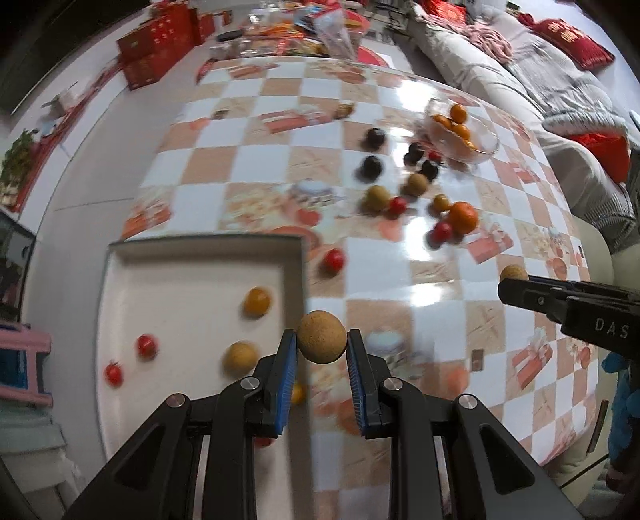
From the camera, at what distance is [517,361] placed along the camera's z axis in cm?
21.8

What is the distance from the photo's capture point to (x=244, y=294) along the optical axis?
215 millimetres

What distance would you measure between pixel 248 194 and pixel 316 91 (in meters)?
0.23

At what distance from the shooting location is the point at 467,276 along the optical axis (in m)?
0.25

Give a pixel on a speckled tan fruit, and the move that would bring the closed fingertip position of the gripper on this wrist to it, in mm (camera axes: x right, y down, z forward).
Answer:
[322, 337], offset (0, -6, -23)

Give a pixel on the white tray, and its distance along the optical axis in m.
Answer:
[192, 256], 0.222 m

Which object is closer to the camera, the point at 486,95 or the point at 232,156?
the point at 232,156

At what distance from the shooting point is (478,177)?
0.983ft

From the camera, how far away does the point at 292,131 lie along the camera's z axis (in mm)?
289

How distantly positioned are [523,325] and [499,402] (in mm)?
102

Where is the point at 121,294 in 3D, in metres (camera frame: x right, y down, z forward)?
(-0.216, 0.023, 0.200)

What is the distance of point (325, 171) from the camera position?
0.27 meters

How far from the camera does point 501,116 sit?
1.234 feet

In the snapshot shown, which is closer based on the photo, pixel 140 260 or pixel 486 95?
pixel 140 260

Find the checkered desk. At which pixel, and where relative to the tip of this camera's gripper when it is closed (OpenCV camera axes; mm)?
[248,159], offset (-89, -172, 137)

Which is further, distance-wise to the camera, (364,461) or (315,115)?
(315,115)

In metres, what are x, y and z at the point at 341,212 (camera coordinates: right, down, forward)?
(0.020, -0.064, 0.255)

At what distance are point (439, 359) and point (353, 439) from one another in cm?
11.3

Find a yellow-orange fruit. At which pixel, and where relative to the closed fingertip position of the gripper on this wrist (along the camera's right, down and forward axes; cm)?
(257, 300), offset (-5.3, -1.2, 6.6)

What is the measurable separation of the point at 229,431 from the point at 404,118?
427 mm

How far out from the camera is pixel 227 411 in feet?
0.20
